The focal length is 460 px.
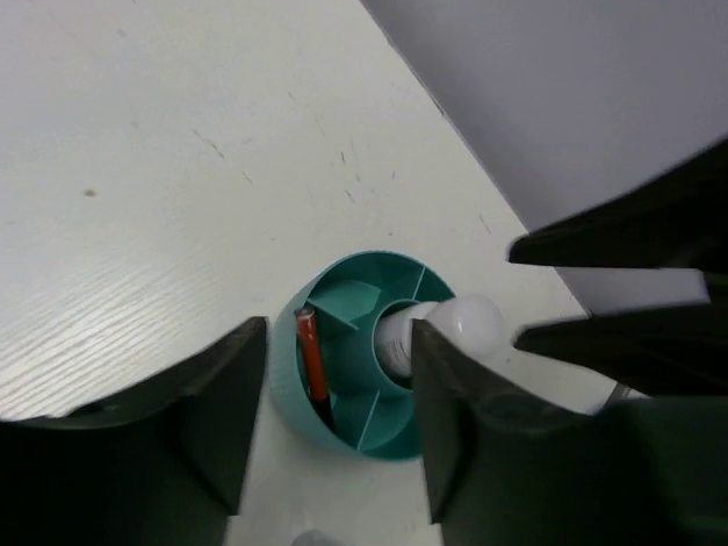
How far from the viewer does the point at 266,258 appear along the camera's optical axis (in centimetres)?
39.9

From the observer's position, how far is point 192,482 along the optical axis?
77 millimetres

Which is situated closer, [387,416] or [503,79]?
[387,416]

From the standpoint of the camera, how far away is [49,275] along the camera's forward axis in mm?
318

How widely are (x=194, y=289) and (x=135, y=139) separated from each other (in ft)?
0.450

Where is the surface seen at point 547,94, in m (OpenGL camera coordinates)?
(0.205, 0.200, -0.514)

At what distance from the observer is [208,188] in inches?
15.49

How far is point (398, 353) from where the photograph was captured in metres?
0.281

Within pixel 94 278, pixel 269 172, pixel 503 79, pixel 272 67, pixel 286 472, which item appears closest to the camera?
pixel 94 278

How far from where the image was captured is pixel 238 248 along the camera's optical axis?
0.391 m

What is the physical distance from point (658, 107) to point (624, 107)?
1.22 inches

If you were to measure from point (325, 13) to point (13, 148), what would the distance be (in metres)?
0.353

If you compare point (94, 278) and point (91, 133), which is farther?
point (91, 133)

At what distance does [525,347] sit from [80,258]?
31.8cm

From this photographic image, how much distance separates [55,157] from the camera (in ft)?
1.126

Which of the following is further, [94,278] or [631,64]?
[631,64]

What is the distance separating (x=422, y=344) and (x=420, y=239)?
37.6cm

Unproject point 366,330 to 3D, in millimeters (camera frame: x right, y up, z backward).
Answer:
(1, -38, -299)

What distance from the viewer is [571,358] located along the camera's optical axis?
16.0 centimetres

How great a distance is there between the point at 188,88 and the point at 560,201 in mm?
442

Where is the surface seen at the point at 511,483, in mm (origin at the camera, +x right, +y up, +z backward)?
(18, -26, -55)

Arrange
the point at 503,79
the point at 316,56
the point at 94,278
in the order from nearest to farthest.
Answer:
the point at 94,278 < the point at 316,56 < the point at 503,79

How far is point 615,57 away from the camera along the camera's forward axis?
0.454 m
